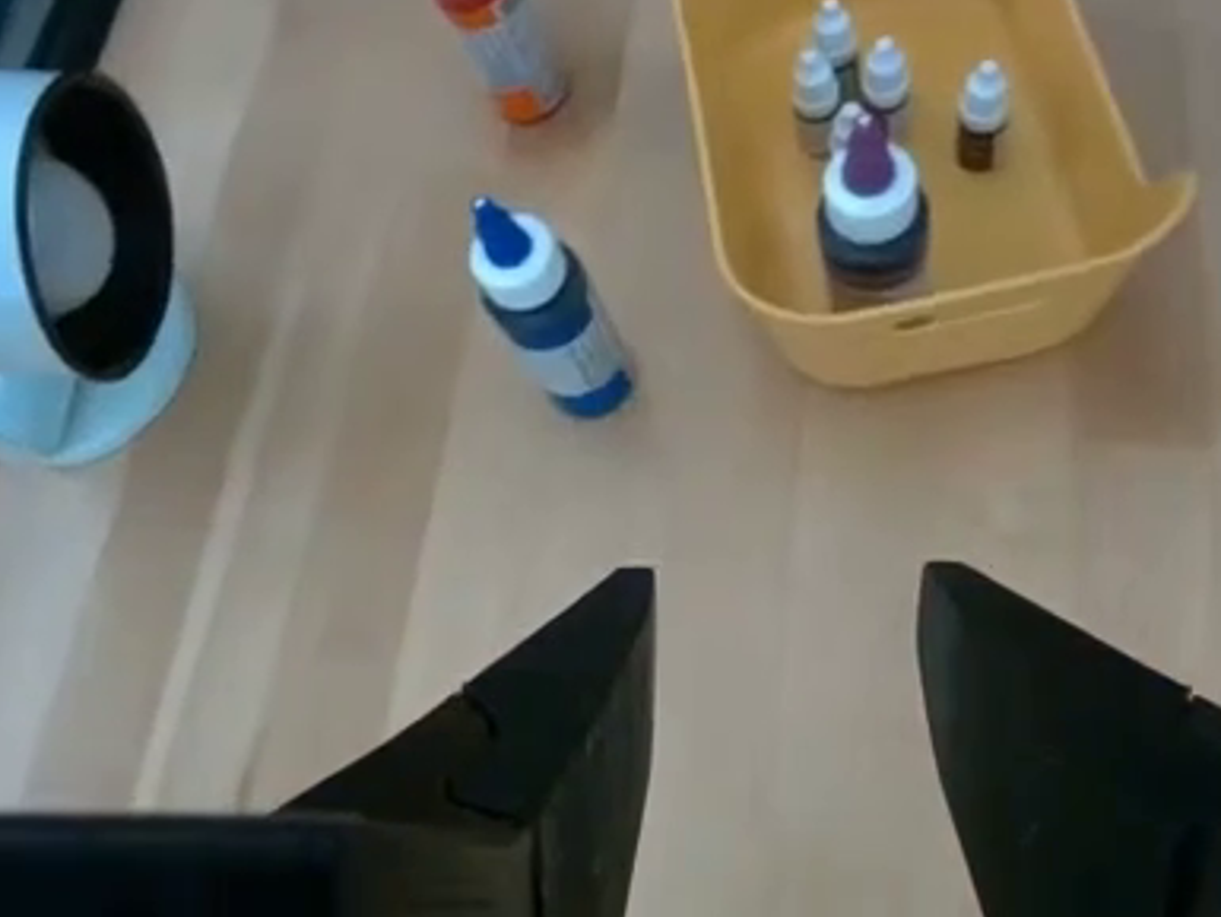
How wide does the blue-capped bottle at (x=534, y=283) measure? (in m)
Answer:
The blue-capped bottle at (x=534, y=283): about 0.032 m.
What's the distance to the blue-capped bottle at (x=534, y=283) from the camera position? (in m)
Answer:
About 0.314 m.
